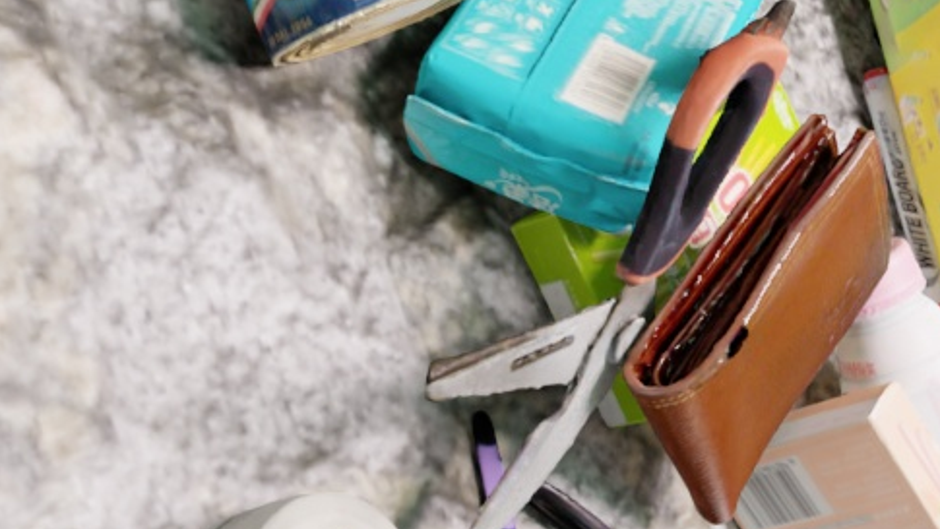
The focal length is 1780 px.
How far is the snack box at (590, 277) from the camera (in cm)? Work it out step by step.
Opposite edges: (524, 264), (801, 123)
Real span ≈ 12.1 cm
Span in pixels = sqrt((801 - 524)^2 + (264 - 123)^2) = 311 px
Distance = focal length * real span / span in pixels = 1780 * 12.1 / 311 = 69.3 cm
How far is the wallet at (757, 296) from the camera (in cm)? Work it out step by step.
Opposite edges: (871, 132), (666, 454)
Real span ≈ 13.3 cm
Span in pixels = sqrt((871 - 666)^2 + (454 - 132)^2) = 382 px
Distance = focal length * real span / span in pixels = 1780 * 13.3 / 382 = 62.0 cm
